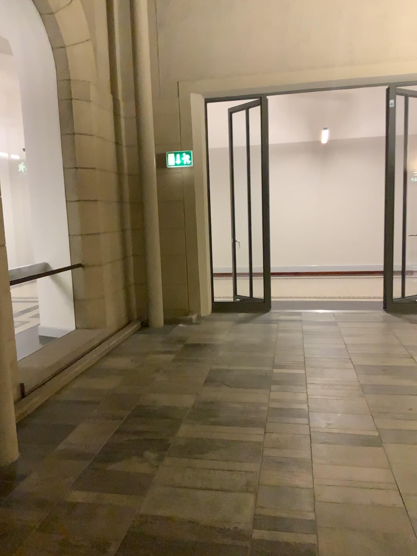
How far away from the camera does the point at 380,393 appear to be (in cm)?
373

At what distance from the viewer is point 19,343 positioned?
4.11 metres

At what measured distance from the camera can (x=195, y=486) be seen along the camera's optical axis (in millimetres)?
2570

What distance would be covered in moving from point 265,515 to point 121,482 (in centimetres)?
84

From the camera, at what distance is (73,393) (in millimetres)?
3953

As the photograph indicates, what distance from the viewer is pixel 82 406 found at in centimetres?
368

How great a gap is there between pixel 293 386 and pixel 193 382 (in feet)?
2.89

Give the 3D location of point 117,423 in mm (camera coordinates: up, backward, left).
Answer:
(-1102, -3363, 656)

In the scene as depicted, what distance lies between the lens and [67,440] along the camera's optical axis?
10.2 feet

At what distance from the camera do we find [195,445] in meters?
3.02

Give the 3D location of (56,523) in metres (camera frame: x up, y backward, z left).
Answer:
(-1.25, -2.31, 0.75)

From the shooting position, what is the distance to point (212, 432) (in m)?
3.19

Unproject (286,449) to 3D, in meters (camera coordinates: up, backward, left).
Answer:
(-1.12, -2.93, -0.50)

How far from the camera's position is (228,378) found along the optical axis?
13.8ft

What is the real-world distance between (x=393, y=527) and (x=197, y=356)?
2.89 meters

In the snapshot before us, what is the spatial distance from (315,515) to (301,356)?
2.45 metres

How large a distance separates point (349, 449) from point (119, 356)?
2.80 m
